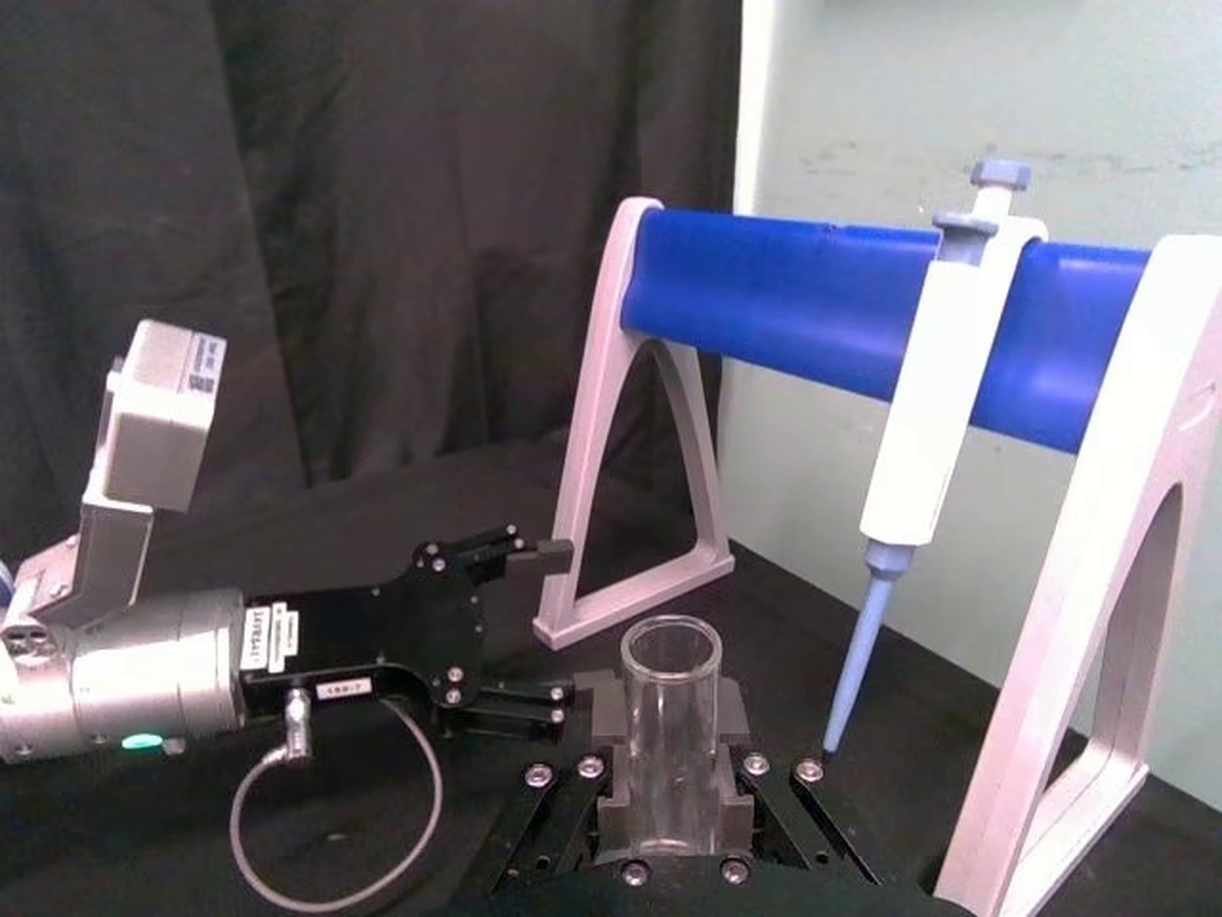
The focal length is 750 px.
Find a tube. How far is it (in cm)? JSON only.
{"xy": [673, 650], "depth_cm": 14.0}
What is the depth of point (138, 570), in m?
0.24
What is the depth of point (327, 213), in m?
0.66
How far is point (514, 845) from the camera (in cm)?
11.7
